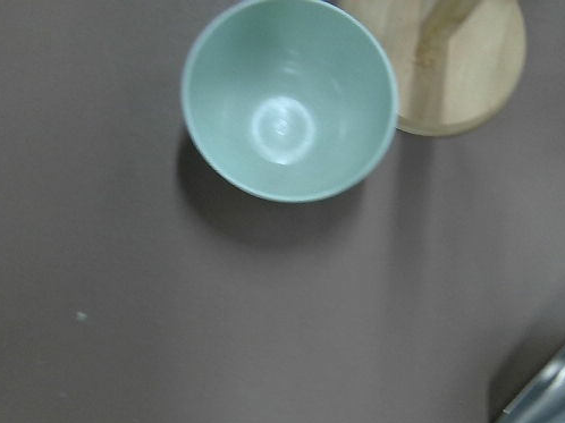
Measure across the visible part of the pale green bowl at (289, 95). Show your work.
True size: about 13.4 cm
Opposite edges: (182, 100), (397, 100)
Size in pixels = 397 - 182 = 215 px
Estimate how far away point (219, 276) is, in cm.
36.5
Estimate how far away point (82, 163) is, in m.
0.358
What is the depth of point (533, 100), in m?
0.410
